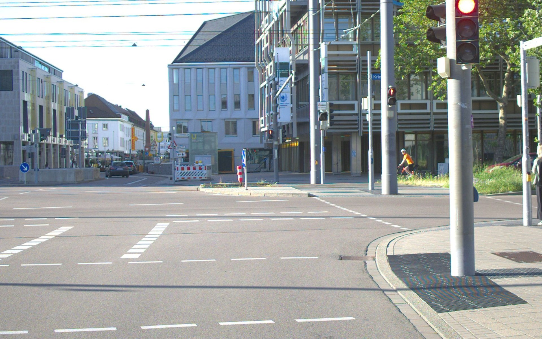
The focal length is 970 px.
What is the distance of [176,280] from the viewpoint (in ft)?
37.1

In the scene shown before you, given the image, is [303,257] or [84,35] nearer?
[303,257]

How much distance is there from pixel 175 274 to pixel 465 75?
2301 inches

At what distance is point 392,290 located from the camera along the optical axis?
1069 centimetres

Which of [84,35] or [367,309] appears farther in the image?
[84,35]

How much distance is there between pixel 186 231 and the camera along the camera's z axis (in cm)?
1825

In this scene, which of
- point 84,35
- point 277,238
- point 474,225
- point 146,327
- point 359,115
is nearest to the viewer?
point 146,327

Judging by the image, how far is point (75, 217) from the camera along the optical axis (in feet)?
72.0

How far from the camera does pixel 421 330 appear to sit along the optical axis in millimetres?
8298

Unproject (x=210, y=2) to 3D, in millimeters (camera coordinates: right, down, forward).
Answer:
(-2088, -5760, 34249)

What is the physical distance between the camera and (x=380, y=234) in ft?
57.7

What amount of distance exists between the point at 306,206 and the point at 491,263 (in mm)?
12117

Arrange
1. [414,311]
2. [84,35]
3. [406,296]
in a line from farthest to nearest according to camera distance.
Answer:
1. [84,35]
2. [406,296]
3. [414,311]

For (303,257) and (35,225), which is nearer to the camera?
(303,257)

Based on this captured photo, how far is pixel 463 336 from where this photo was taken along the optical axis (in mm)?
7996

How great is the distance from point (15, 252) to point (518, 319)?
8.45 meters

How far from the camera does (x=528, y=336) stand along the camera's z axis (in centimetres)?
781

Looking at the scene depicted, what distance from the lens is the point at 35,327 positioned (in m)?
8.39

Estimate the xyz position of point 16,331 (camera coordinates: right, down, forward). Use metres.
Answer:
(-2.13, 1.39, 8.18)

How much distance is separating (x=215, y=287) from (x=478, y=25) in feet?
160

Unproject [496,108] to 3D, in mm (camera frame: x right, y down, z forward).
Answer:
(15677, -3910, 66780)

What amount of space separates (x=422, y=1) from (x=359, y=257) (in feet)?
148

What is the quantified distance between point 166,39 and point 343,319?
29.2m
